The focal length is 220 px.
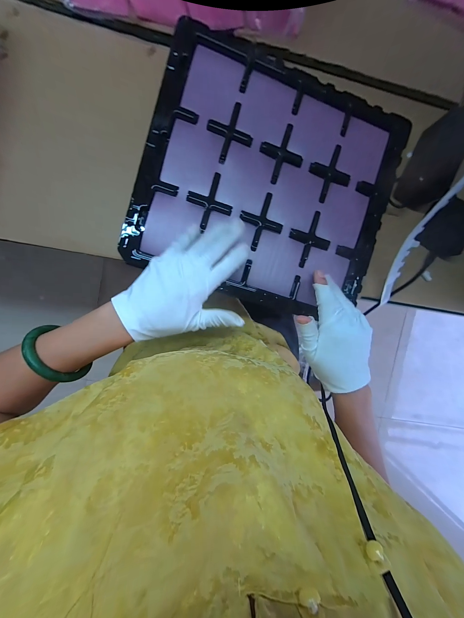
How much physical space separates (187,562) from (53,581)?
0.07 metres

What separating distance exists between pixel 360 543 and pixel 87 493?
191 millimetres

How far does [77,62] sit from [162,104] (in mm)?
151

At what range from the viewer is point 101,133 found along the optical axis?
34.5 cm

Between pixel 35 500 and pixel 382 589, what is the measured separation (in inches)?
8.67

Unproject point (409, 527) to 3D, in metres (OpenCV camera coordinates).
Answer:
(0.164, 0.202, 0.206)

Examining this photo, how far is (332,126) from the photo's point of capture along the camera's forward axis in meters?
0.34

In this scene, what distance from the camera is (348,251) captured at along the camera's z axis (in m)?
0.36

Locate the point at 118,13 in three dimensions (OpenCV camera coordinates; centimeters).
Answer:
(-16.1, -41.7, 31.4)

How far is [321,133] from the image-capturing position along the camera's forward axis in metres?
0.34

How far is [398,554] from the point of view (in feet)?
0.55

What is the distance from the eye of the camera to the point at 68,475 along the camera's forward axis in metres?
0.14

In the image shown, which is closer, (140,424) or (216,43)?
(140,424)

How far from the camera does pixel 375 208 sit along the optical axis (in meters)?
0.36

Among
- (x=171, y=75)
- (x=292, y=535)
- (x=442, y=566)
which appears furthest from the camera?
(x=171, y=75)

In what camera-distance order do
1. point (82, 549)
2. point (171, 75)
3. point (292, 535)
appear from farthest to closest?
point (171, 75), point (292, 535), point (82, 549)

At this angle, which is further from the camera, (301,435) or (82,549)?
(301,435)

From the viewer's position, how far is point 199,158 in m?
0.33

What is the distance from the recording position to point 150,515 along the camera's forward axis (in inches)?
5.58

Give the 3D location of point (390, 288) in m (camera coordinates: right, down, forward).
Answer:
(0.274, -0.035, 0.387)

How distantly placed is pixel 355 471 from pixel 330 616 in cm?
12.3

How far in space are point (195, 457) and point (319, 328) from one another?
0.705 feet

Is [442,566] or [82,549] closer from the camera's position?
[82,549]
